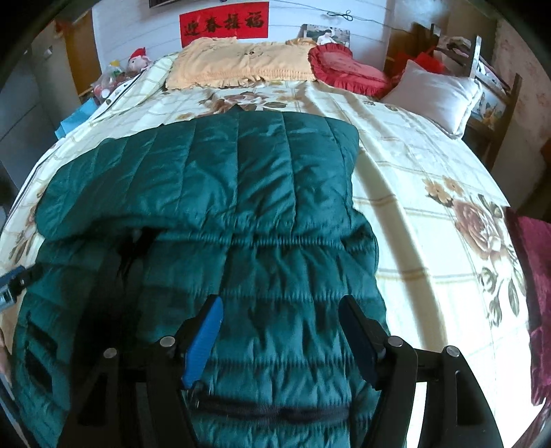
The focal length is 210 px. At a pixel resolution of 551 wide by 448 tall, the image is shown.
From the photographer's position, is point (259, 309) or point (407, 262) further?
point (407, 262)

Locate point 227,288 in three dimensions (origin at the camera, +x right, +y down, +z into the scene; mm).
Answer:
(-37, 33, 154)

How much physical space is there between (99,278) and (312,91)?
603 mm

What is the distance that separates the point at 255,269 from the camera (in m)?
0.16

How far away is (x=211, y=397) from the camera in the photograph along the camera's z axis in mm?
108

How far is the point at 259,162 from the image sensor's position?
176 millimetres

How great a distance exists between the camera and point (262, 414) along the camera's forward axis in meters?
0.10

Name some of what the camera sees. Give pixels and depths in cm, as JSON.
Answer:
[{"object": "green quilted jacket", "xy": [241, 193], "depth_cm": 16.6}, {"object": "floral bedspread", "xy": [430, 207], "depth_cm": 24.4}]

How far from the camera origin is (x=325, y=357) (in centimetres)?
12.7

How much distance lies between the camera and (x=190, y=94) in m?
0.50

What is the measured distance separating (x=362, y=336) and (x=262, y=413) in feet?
0.28

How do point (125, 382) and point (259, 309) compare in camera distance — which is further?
point (259, 309)

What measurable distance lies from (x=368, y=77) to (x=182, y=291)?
3.122ft

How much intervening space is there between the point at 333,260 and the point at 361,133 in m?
0.30

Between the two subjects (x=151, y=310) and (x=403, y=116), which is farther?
(x=403, y=116)

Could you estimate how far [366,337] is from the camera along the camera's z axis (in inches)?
2.99

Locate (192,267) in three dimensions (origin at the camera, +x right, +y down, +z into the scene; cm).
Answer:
(-6.8, 1.8, 16.1)

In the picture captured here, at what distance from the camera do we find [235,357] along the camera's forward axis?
0.411ft
